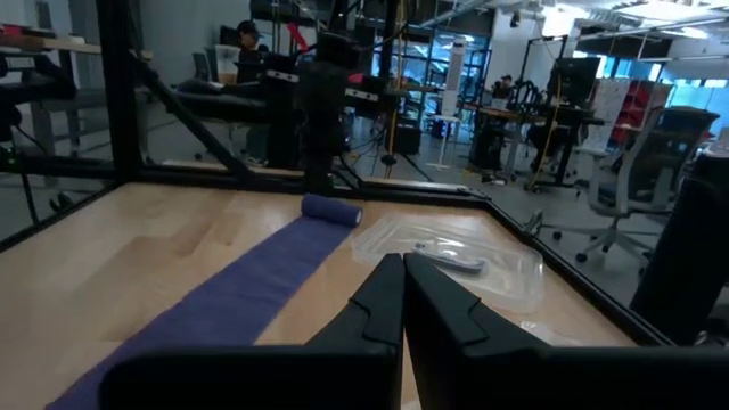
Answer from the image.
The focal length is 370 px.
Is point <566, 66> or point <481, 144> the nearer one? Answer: point <566, 66>
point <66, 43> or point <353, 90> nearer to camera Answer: point <353, 90>
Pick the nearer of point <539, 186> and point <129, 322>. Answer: point <129, 322>
